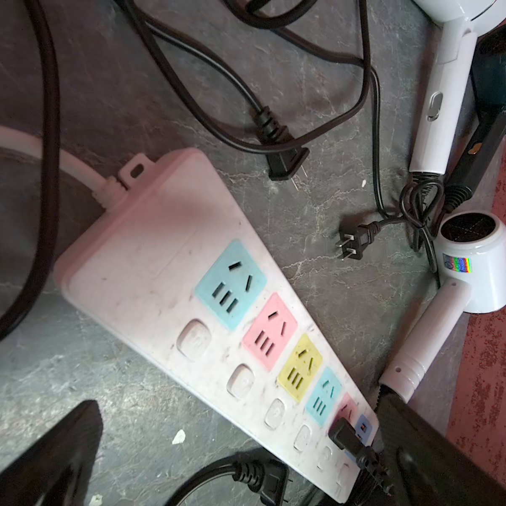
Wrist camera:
Q: In a mirror-image copy of this picture, where would the power strip be relative to the black plug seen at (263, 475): left or right?
A: right
Q: If a reach ended at the white blow dryer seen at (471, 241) instead of the power strip, which way must the arm go to fix it, right or left?
A: left
Q: When the white blow dryer is pulled away from the black plug, which side of the white blow dryer goes last, left or right?
A: left
Q: If the lens is focused on the black plug, should I tell the photographer to turn the focus farther or nearer to sharpen the power strip?
A: nearer
